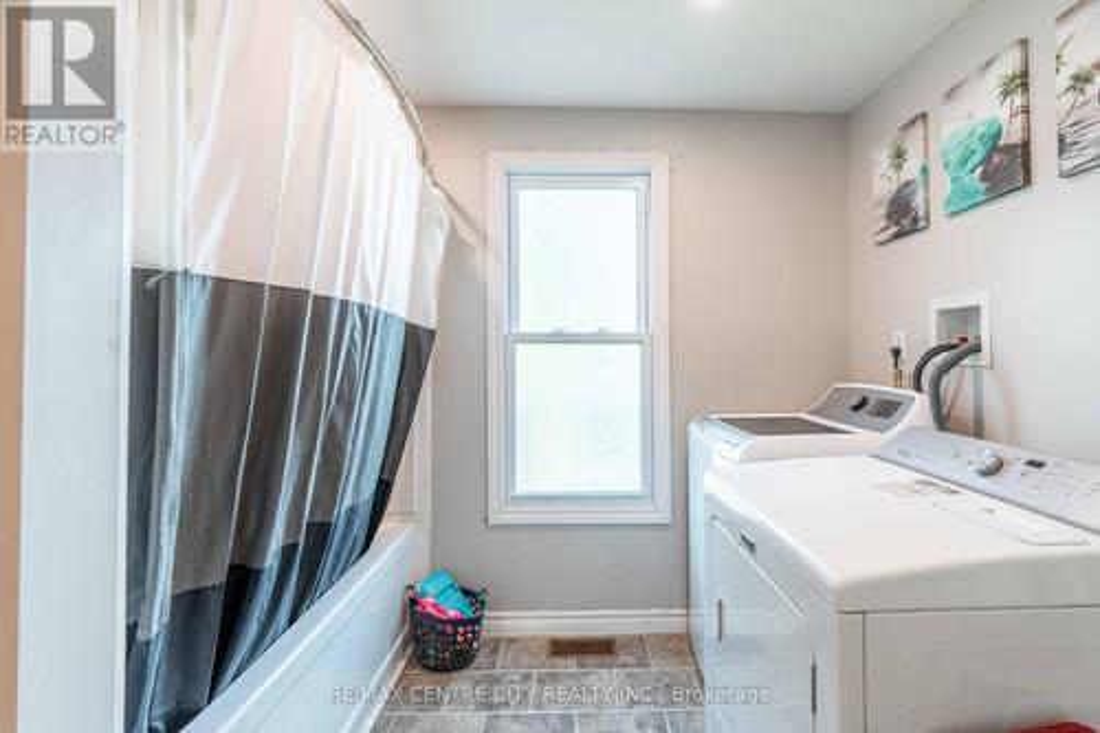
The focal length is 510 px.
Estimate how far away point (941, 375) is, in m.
1.598
